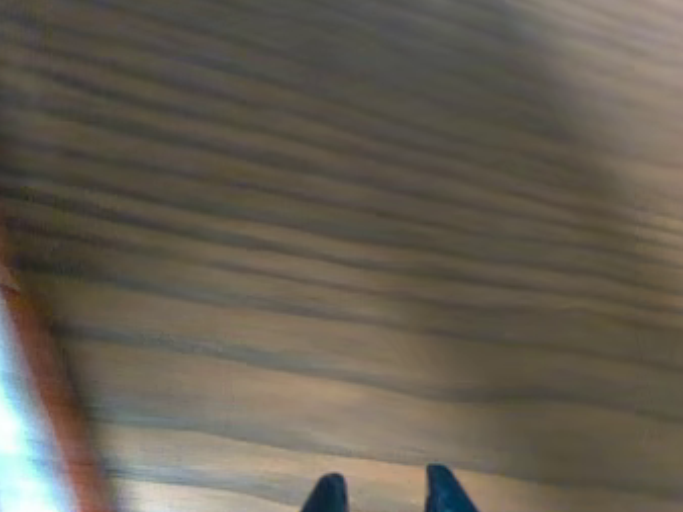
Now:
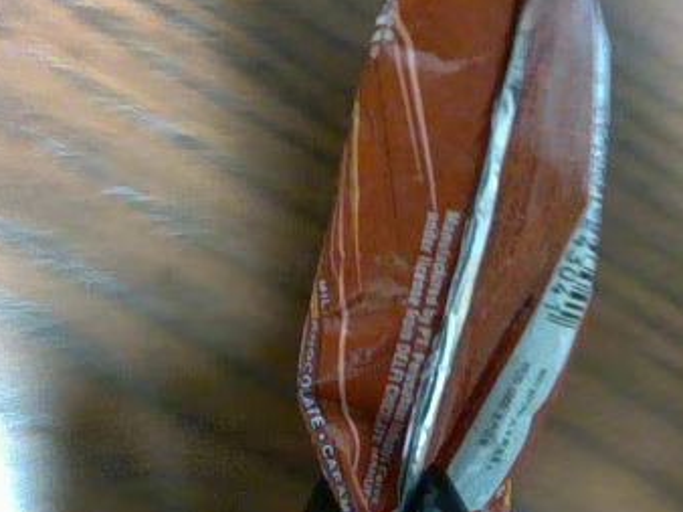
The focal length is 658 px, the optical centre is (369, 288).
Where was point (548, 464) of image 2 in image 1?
[156, 382]
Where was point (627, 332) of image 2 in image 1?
[199, 264]
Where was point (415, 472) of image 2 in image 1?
moved
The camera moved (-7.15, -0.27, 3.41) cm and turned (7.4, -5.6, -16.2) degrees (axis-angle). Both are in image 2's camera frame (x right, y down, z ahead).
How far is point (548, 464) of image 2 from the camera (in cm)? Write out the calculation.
Same point in image 1: (156, 382)
Lens distortion: small
Without the rotation = (156, 382) rotated by (-7.4, 5.6, 16.2) degrees = (191, 411)
Parallax in x = 191 − 548 = -357 px
Pixels from centre = 191 − 369 = -178 px
Depth = (focal length × move right − pixels from centre × move ahead) / parallax = (658 × (-7.15) − (-178) × 3.41) / (-357) = (-4704.7 − (-606.98)) / (-357) = -4097.72 / (-357) = 11.5 cm
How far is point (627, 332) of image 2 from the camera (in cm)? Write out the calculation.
Same point in image 1: (199, 264)
Lens distortion: small
Without the rotation = (199, 264) rotated by (-7.4, 5.6, 16.2) degrees = (267, 311)
Parallax in x = 267 − 627 = -360 px
Pixels from centre = 267 − 369 = -102 px
Depth = (focal length × move right − pixels from centre × move ahead) / parallax = (658 × (-7.15) − (-102) × 3.41) / (-360) = (-4704.7 − (-347.82)) / (-360) = -4356.88 / (-360) = 12.1 cm
